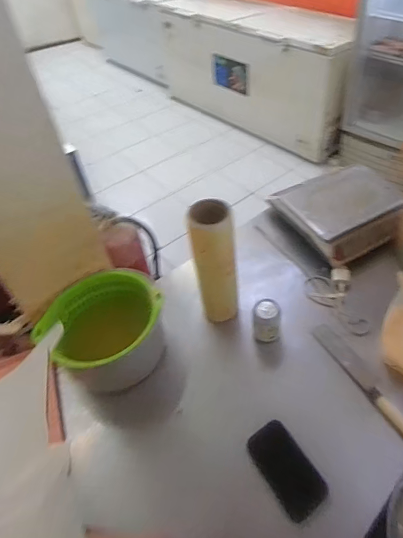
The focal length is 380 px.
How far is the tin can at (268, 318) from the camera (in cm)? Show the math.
Edge pixels: (266, 298), (266, 343)
Real size ≈ 10.3 cm
Size in pixels = 343 - 298 = 45 px
Distance = focal length · real size / size in pixels = 380 · 10.3 / 45 = 87.0 cm
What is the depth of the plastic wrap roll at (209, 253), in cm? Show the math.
Edge pixels: (206, 198), (223, 322)
Real size ≈ 26.8 cm
Size in pixels = √((223 - 206)² + (322 - 198)²) = 125 px
Distance = focal length · real size / size in pixels = 380 · 26.8 / 125 = 81.5 cm
